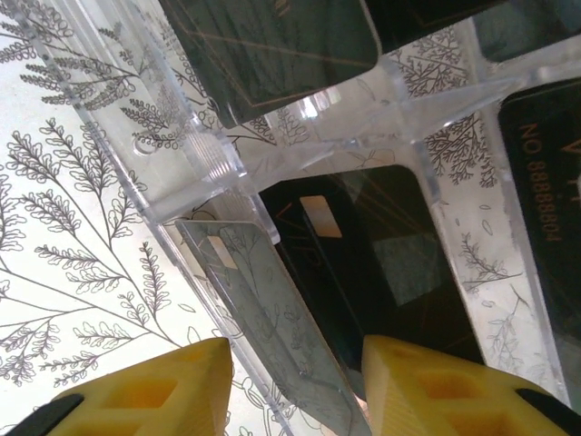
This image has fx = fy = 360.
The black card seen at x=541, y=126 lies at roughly 61 mm from the camera.
